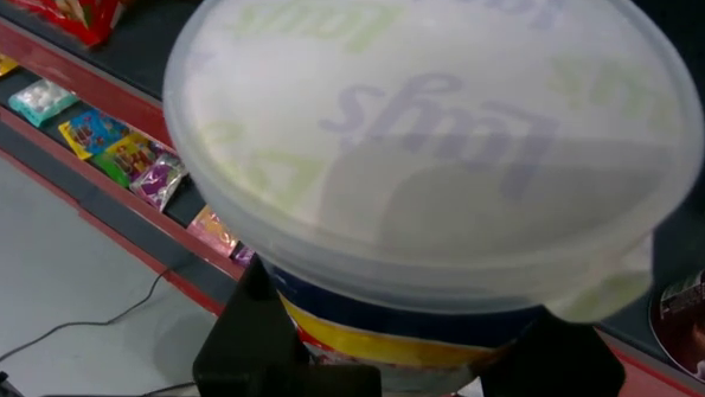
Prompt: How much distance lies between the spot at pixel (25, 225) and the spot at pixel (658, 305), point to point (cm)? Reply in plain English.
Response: The Euclidean distance from the spot at pixel (25, 225) to the spot at pixel (658, 305) measures 166.5 centimetres.

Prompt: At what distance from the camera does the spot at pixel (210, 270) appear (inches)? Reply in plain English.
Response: The spot at pixel (210, 270) sits 44.8 inches from the camera.

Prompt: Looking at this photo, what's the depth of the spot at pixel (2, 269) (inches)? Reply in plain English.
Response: The spot at pixel (2, 269) appears at a camera distance of 49.0 inches.

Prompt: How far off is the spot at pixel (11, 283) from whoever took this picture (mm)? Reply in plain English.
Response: The spot at pixel (11, 283) lies at roughly 1226 millimetres from the camera.

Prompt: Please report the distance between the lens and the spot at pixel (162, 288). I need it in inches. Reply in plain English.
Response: The spot at pixel (162, 288) appears at a camera distance of 47.1 inches.

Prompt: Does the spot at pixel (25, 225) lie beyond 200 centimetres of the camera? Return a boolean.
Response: false

